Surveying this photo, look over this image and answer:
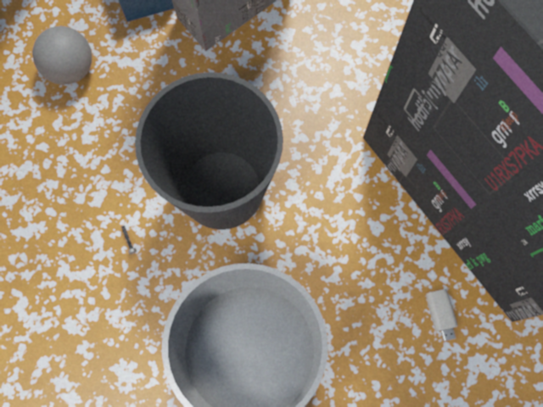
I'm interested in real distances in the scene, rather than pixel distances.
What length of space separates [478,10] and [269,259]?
0.235 m

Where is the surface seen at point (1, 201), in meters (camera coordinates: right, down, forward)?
(-0.185, -0.001, 0.465)

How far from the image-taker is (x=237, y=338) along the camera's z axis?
438 millimetres

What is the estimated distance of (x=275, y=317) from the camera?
17.36 inches

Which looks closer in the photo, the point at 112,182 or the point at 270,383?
the point at 270,383

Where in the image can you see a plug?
(442,314)

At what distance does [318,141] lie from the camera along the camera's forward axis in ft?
1.561

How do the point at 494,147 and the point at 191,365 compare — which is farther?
the point at 191,365

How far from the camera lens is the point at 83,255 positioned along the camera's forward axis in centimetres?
45.6

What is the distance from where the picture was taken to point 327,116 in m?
0.480

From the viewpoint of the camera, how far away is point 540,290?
1.227 ft

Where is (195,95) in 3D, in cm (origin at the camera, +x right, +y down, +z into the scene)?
(-4.4, -6.3, 39.6)

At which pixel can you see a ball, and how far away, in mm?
[62,55], 452 mm

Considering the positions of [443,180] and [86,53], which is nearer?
[443,180]

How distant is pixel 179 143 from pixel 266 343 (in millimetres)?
140

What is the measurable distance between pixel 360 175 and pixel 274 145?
0.104 meters

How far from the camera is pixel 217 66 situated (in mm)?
490

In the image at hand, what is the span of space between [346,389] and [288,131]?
0.589 feet

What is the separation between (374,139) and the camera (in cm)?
45.6
